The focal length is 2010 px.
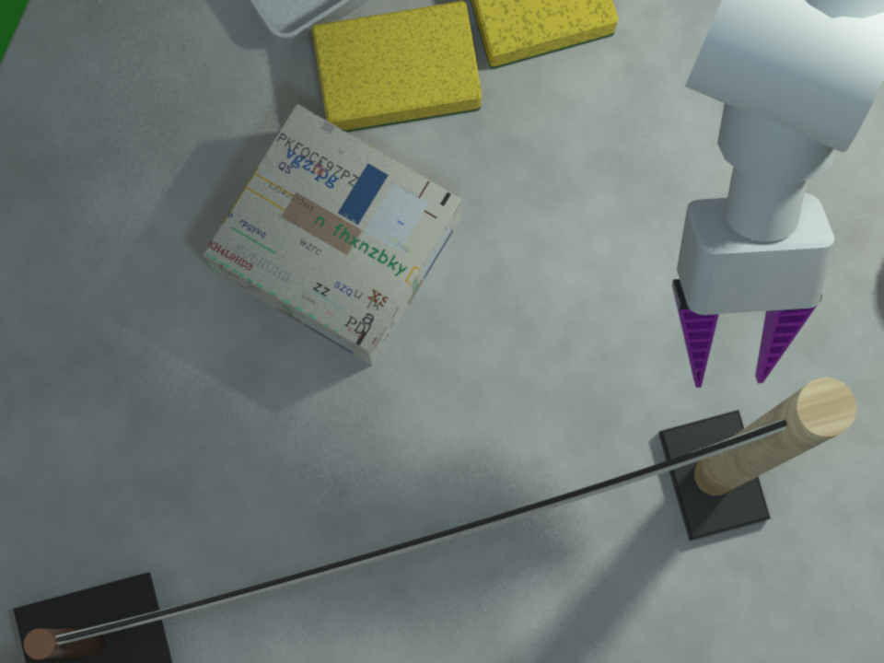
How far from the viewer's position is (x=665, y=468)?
1.146 meters

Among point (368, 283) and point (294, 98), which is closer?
point (368, 283)

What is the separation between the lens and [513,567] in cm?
143.5

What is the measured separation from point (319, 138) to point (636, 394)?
29.3 cm

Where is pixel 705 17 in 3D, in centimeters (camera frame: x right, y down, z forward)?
(19.6, -23.3, 149.4)

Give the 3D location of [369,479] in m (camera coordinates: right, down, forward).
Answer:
(-0.052, 0.106, 1.444)

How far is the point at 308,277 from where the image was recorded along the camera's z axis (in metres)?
1.395

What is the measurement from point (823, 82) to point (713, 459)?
35.0 centimetres

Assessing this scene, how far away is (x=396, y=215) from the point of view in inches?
55.16

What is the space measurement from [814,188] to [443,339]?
0.294 metres

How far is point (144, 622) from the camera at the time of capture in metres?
1.271

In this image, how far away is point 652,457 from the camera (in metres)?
1.446

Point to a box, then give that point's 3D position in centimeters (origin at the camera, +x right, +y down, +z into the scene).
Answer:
(334, 234), at (-7.5, -6.8, 139.9)

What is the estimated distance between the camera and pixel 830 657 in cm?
142.4

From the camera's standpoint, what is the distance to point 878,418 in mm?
1449

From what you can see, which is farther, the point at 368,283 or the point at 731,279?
the point at 368,283

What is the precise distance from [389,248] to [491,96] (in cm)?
16.3
